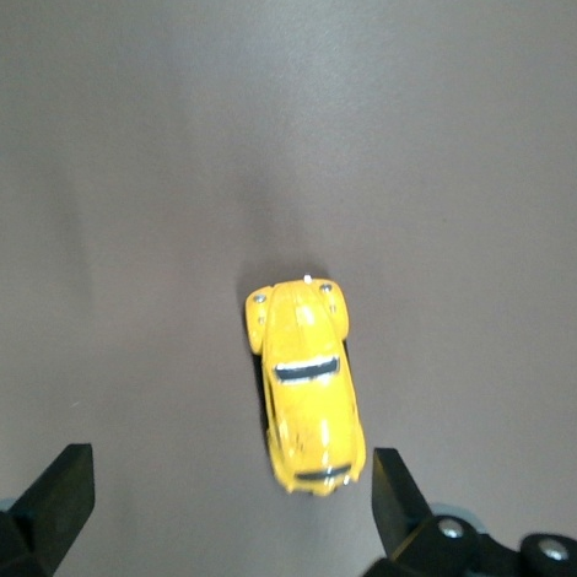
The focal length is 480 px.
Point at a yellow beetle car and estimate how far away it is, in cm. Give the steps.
Pixel: (296, 318)
Opposite edges: (289, 281), (328, 493)
Apparent span = √((328 − 289)² + (493 − 281)²) = 216 px
Actual span ≈ 10.0 cm
Depth = focal length × actual span / apparent span = 480 × 10.0 / 216 = 22.2 cm
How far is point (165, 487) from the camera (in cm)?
24.4
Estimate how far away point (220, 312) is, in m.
0.238
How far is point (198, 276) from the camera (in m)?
0.236
